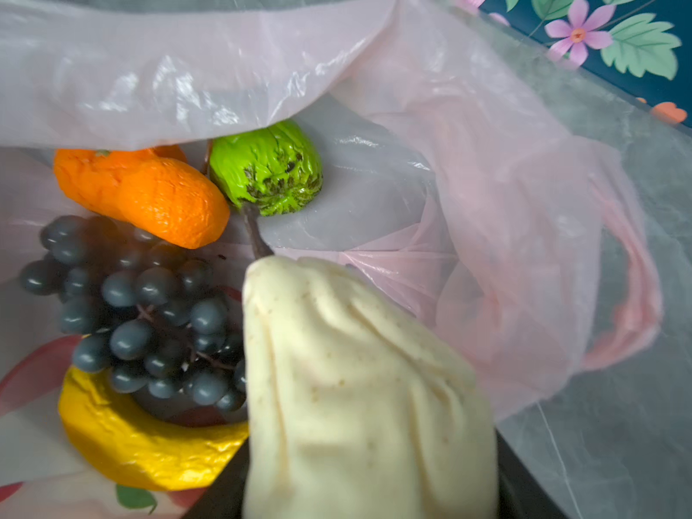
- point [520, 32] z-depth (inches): 11.7
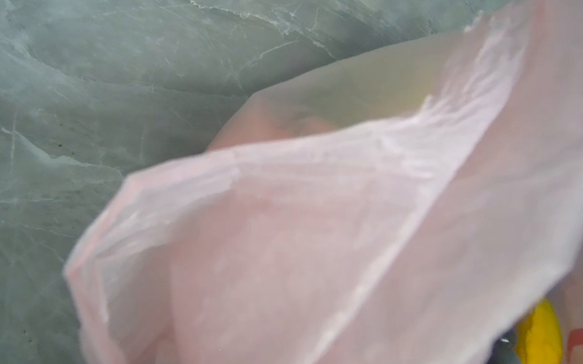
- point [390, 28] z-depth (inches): 13.2
